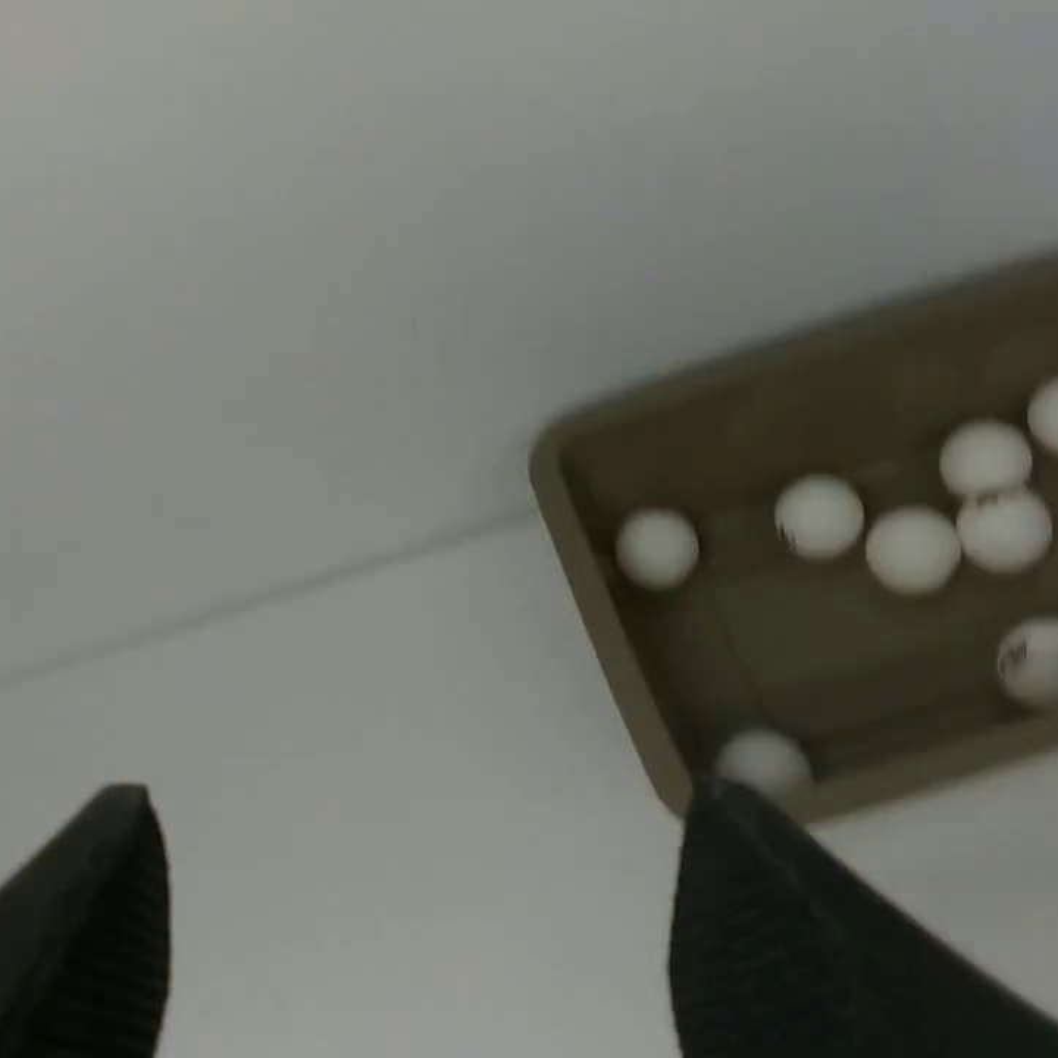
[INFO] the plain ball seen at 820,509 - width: 1.5 inches
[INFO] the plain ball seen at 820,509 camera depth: 24.0 inches
